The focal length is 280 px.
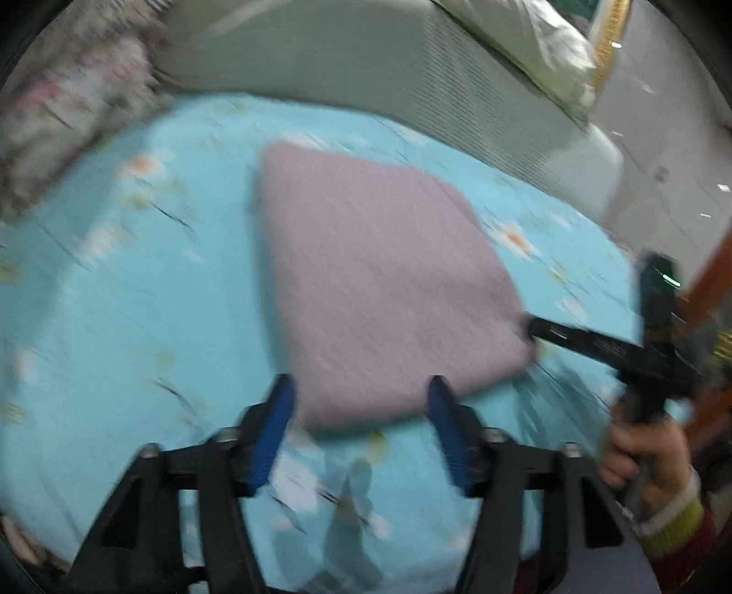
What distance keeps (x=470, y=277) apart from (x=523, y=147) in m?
0.588

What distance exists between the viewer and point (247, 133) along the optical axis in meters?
0.354

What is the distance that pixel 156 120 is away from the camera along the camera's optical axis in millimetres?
331

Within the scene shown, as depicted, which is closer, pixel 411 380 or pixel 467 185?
pixel 411 380

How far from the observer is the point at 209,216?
0.249 meters

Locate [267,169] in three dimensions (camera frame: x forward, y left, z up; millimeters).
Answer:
(241, 91, 133)

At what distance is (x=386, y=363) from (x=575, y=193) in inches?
36.61

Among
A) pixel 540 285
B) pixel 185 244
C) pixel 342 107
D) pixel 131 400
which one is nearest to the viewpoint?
pixel 131 400

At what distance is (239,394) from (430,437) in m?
0.132

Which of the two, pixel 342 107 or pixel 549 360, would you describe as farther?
pixel 342 107

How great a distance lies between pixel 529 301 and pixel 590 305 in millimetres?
188

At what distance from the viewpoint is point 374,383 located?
0.160 meters

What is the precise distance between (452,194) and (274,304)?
0.257 metres

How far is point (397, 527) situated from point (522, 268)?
0.366 m

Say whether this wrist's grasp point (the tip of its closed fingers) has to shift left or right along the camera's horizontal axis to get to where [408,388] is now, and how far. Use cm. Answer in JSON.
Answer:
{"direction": "right", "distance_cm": 2.9}

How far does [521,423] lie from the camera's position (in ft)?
0.682

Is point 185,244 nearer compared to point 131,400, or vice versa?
point 131,400

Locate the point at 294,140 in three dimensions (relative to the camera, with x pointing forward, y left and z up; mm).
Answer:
(371, 102, 253)

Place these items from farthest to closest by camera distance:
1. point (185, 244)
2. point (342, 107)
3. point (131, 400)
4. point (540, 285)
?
point (342, 107) > point (540, 285) > point (185, 244) > point (131, 400)

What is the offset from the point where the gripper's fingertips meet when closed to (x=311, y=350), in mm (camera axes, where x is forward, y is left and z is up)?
(27, 28, 10)

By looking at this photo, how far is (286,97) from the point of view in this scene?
1.437 ft

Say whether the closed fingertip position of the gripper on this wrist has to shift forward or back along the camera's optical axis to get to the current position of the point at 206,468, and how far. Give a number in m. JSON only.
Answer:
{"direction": "back", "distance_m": 0.070}

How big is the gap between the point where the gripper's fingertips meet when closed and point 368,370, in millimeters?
33

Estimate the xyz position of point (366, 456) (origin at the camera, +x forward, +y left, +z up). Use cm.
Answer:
(15.9, -0.3, -9.3)

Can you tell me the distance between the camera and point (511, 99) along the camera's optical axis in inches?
18.31

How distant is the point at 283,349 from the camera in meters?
0.191

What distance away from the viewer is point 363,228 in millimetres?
232
